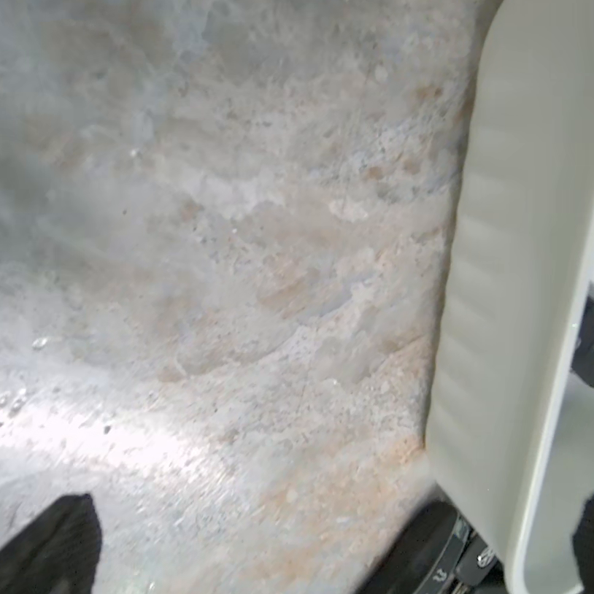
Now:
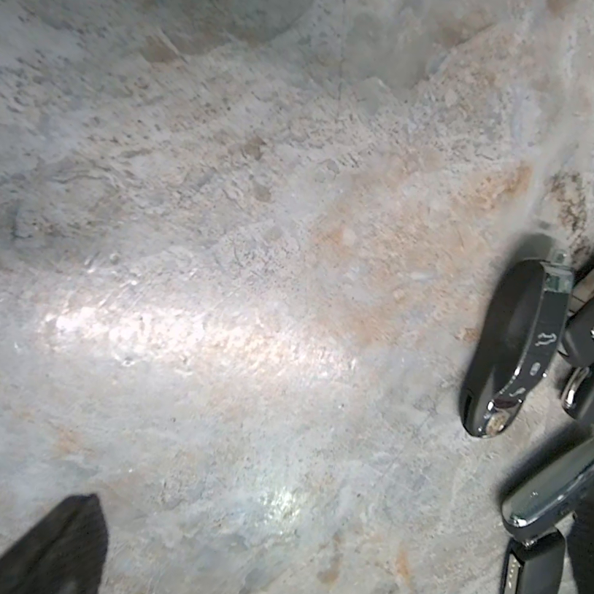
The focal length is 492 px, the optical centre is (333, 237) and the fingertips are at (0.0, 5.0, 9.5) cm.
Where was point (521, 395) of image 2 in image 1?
out of view
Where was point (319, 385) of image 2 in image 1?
out of view
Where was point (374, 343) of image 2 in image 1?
[298, 578]
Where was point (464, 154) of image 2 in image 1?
[389, 425]
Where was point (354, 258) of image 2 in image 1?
[292, 512]
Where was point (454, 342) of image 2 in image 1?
[363, 569]
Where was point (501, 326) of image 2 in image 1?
[410, 555]
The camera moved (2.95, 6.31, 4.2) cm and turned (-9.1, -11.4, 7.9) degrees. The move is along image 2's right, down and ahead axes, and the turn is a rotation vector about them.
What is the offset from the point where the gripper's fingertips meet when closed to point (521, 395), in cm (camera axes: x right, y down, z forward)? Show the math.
In image 1: out of view, so can't triangulate
Estimated depth: about 20.8 cm
Right of the camera: about 8.0 cm
Down from the camera: about 6.3 cm
Offset = (right, down, depth) - fingertips = (8.0, 6.3, 20.8) - (0.0, 5.0, 9.5) = (8.0, 1.3, 11.3) cm
If I closed now, would that point be between the fingertips? no
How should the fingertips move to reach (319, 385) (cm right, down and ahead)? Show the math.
In image 1: out of view, so can't triangulate
Estimated depth: about 18.3 cm
Right of the camera: about -0.5 cm
Down from the camera: about 5.2 cm
Offset = (right, down, depth) - fingertips = (-0.5, 5.2, 18.3) - (0.0, 5.0, 9.5) = (-0.5, 0.2, 8.8) cm
If I closed now, would that point be between the fingertips? no
